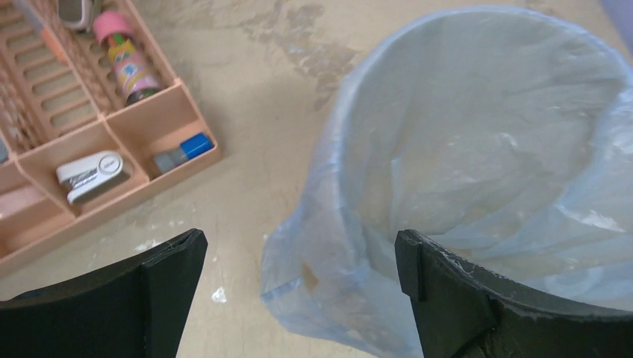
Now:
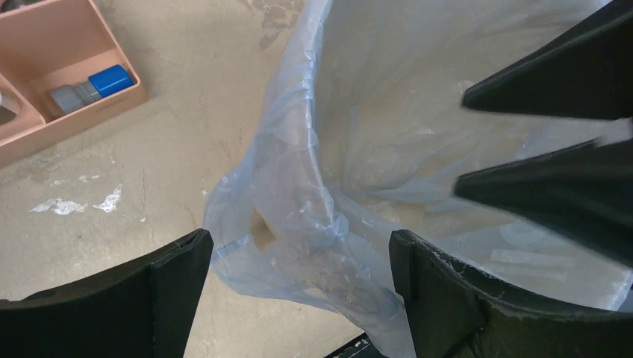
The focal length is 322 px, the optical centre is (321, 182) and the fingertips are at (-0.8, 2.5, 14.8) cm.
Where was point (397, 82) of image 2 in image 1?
[434, 136]
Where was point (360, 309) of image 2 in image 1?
[383, 346]
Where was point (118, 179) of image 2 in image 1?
[197, 224]
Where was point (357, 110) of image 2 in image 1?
[399, 162]
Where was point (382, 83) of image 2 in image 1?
[420, 138]
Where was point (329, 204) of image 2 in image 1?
[352, 255]
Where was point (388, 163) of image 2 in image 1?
[434, 210]
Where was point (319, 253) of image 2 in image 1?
[347, 296]
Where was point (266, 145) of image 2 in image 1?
[308, 203]
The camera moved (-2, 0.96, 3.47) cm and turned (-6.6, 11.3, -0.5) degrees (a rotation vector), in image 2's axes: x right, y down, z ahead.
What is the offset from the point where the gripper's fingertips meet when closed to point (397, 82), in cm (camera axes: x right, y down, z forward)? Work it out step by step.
In image 1: (434, 136)
Lens distortion: small
With the camera's turn undone = (434, 136) rotated by (6.6, -11.3, 0.5) degrees = (369, 101)
Shift in x = 369 - 397 = -28 px
Pixels from centre = 369 - 321 = 48 px
Depth = (focal length * move right - pixels from centre * move ahead) / shift = (322 * (-2) - 48 * 3.47) / (-28) = (-644 - 166.56) / (-28) = -810.56 / (-28) = 28.9 cm
Right of the camera = (x - centre x) * depth / focal length = (397 - 321) * 28.9 / 322 = 6.8 cm
Down from the camera = (y - centre y) * depth / focal length = (82 - 182) * 28.9 / 322 = -9.0 cm
Offset = (right, down, depth) - fingertips = (6.8, -9.0, 28.9) - (-0.8, 2.5, 14.8) = (7.6, -11.5, 14.1) cm
Between the fingers? no
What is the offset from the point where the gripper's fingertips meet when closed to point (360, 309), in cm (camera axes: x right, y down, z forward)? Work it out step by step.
In image 1: (383, 346)
Lens distortion: small
With the camera's turn undone = (383, 346) rotated by (6.6, -11.3, 0.5) degrees = (316, 300)
Shift in x = 316 - 360 = -44 px
Pixels from centre = 316 - 321 = -5 px
Depth = (focal length * move right - pixels from centre * move ahead) / shift = (322 * (-2) - (-5) * 3.47) / (-44) = (-644 - (-17.35)) / (-44) = -626.65 / (-44) = 14.2 cm
Right of the camera = (x - centre x) * depth / focal length = (360 - 321) * 14.2 / 322 = 1.7 cm
Down from the camera = (y - centre y) * depth / focal length = (309 - 182) * 14.2 / 322 = 5.6 cm
Offset = (right, down, depth) - fingertips = (1.7, 5.6, 14.2) - (-0.8, 2.5, 14.8) = (2.5, 3.1, -0.6) cm
Between the fingers? maybe
